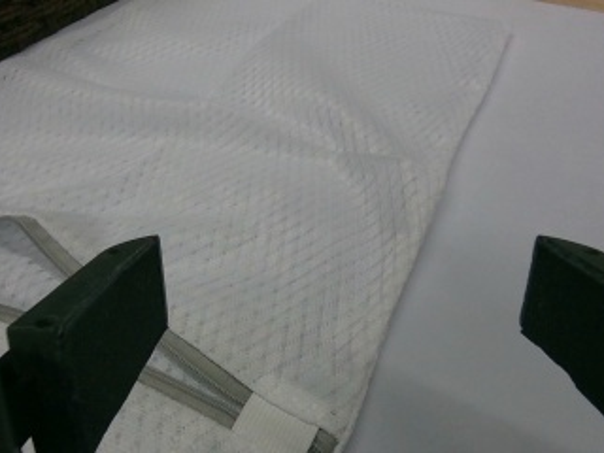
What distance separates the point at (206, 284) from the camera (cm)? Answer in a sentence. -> Along the camera's viewing axis, the point at (206, 284) is 16.3 cm out.
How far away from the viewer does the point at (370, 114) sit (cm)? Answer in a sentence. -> The distance between the lens and the point at (370, 114) is 23.1 cm.
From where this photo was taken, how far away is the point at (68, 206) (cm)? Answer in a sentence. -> The point at (68, 206) appears at a camera distance of 19.0 cm.
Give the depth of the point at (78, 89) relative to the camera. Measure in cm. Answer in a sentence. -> In camera coordinates, the point at (78, 89) has a depth of 25.0 cm.
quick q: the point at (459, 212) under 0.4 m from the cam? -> yes
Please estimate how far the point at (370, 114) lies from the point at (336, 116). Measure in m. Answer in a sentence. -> The distance of the point at (370, 114) from the point at (336, 116) is about 0.019 m.
